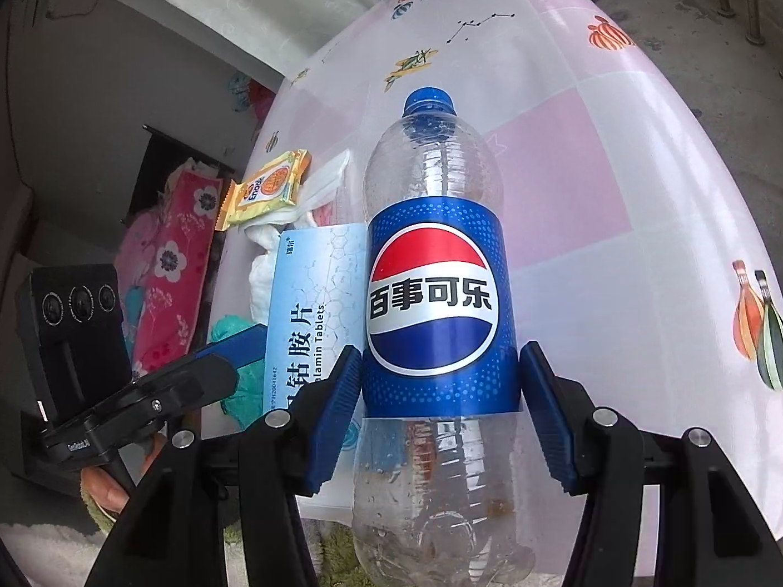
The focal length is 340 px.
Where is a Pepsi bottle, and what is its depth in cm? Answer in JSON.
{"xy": [434, 517], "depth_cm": 7.8}
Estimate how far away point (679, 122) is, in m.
0.133
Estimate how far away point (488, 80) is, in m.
0.224
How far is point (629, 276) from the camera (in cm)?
12.8
